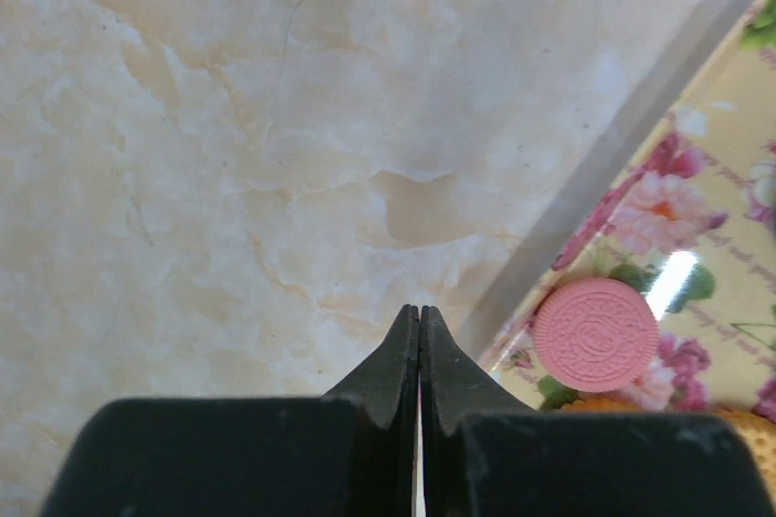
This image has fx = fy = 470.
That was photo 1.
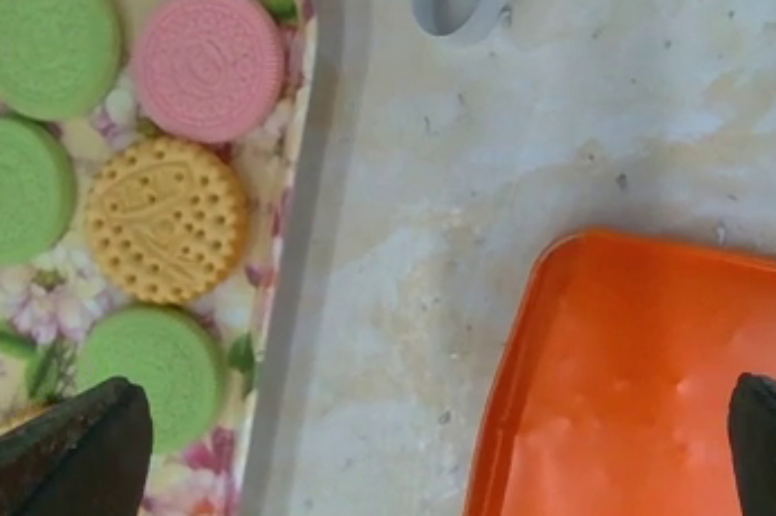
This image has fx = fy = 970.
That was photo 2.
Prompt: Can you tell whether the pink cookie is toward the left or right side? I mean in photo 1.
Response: right

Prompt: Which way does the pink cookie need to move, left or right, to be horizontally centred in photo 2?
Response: right

